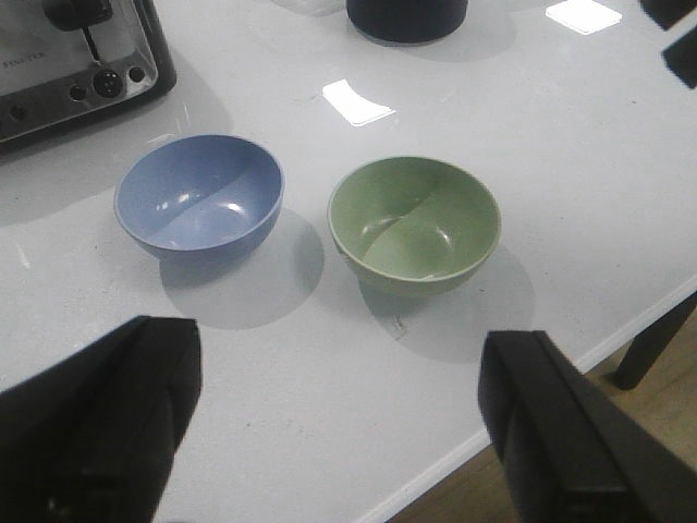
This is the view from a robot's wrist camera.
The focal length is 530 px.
In this image, the depth of the surface at (454, 458) is roughly 35.5 cm.
From the viewpoint of this photo, the surface at (616, 437) is 7.7 cm away.
Along the camera's viewing axis, the surface at (331, 381) is 38.7 cm out.
The surface at (137, 78) and the surface at (175, 324) differ in depth, and the closer of them is the surface at (175, 324).
The camera sees the surface at (84, 268) at a depth of 45.3 cm.
The photo places the surface at (46, 153) at a depth of 54.7 cm.
